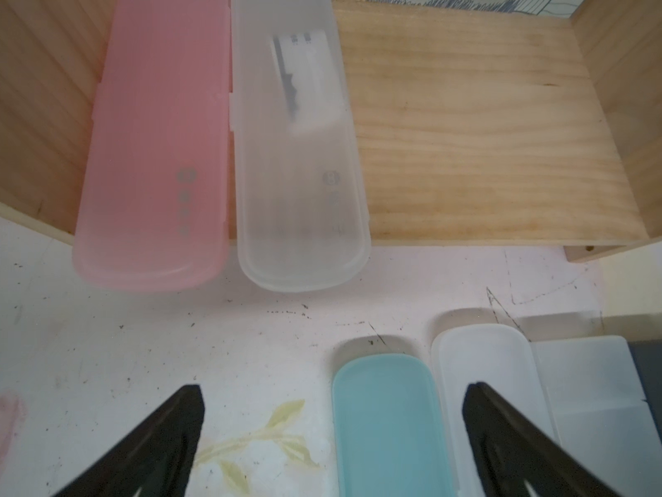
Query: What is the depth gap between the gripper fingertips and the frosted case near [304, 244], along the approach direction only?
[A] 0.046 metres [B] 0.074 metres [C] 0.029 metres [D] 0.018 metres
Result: B
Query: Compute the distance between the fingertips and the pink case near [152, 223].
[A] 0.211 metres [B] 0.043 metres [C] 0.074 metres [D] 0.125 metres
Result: D
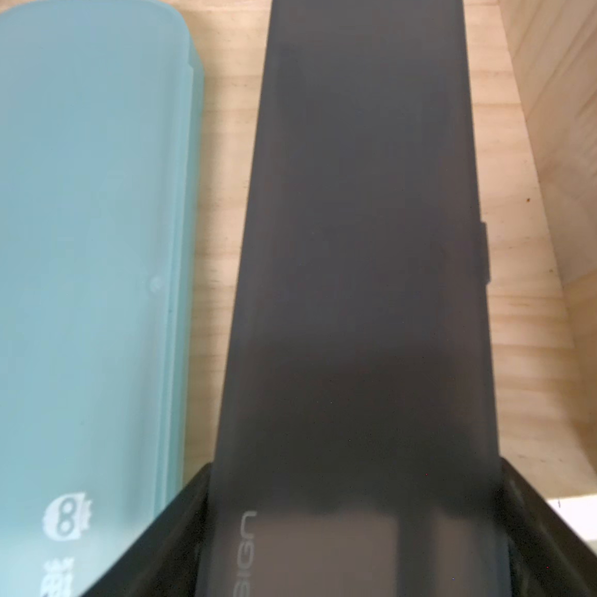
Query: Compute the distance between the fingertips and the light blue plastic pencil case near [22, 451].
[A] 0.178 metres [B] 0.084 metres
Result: B
